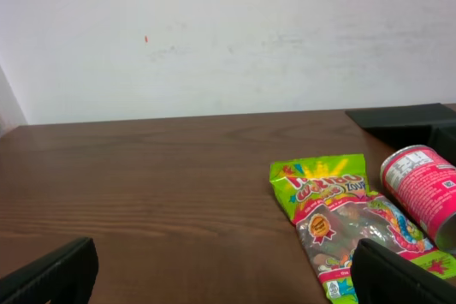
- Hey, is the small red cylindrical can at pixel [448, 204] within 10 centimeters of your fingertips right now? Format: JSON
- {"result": false}
